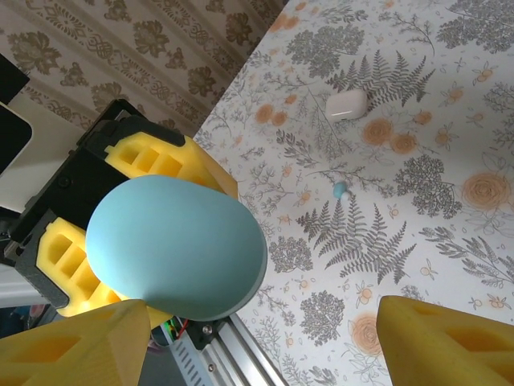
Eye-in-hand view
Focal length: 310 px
Question: Which side edge of the frame is the teal earbud near (340,190) closest to: right or left?
Answer: right

Question: On which side should I place a label so it sits over the pale earbud near (347,104), right or left?
Answer: right

Question: If you spun the picture half a turn, which of the teal earbud near (340,190) or the pale earbud near (347,104) would sit lower in the frame?
Answer: the pale earbud

